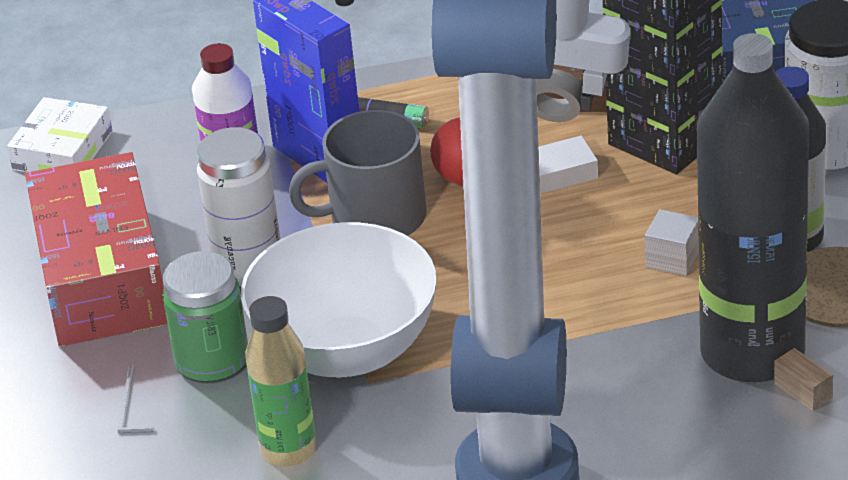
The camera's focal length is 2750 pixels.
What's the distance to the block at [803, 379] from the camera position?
Its depth is about 7.3 ft.
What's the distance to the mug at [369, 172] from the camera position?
Its depth is about 7.9 ft.
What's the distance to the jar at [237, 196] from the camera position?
Its depth is about 7.7 ft.
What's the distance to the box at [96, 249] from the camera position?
Its depth is about 7.8 ft.
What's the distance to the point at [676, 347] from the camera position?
Its depth is about 7.6 ft.
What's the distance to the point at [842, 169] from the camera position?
Its depth is about 8.2 ft.
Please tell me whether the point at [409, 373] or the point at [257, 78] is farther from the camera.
Farther: the point at [257, 78]
